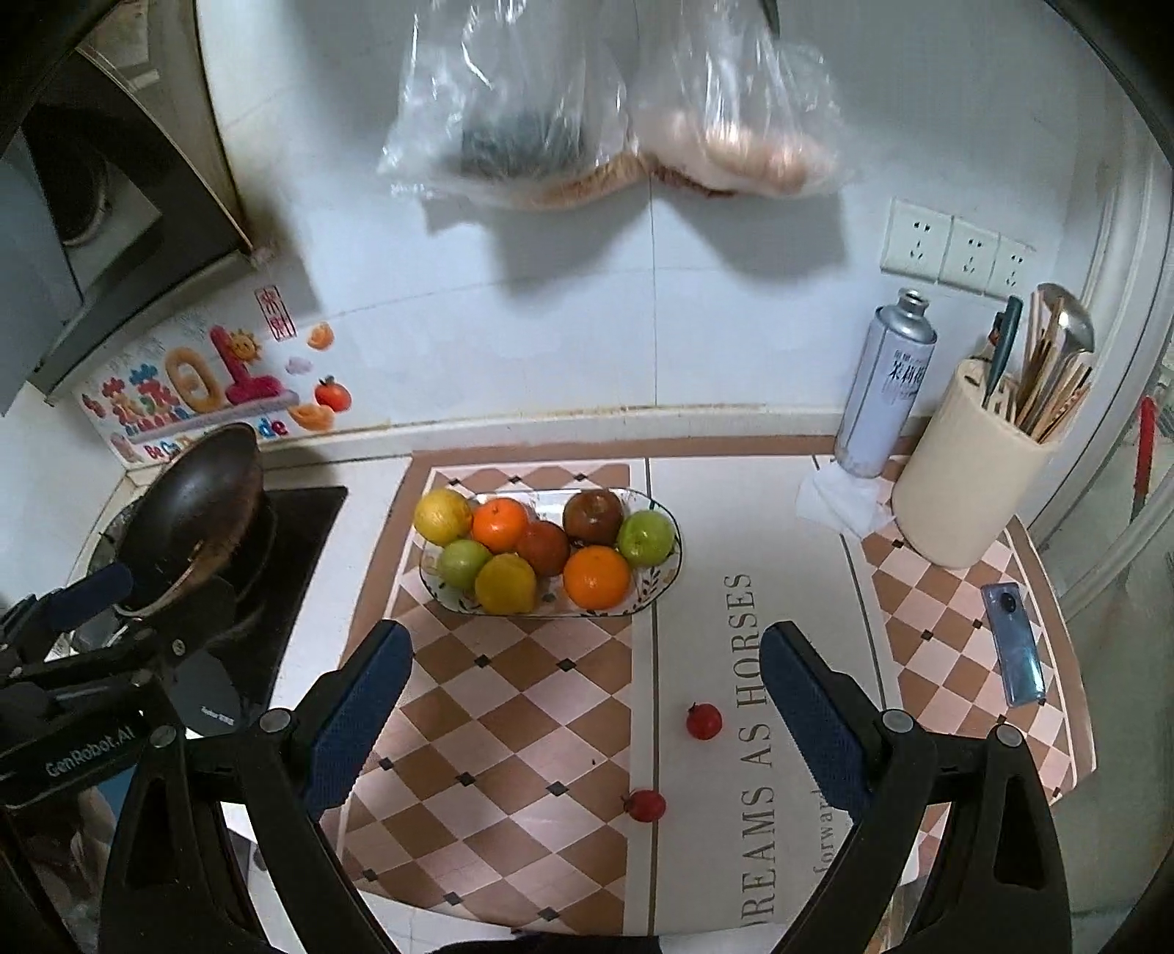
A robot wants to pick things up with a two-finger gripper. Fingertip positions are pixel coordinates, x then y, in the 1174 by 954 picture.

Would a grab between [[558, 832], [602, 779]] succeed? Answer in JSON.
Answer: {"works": false, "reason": "misses"}

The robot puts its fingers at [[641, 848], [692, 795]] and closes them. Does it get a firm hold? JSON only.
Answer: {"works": false, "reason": "slips"}

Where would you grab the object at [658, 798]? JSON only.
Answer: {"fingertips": [[643, 780], [644, 832]]}

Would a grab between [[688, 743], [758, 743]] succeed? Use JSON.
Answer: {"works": false, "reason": "slips"}

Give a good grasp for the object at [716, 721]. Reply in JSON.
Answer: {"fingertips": [[677, 709], [726, 739]]}

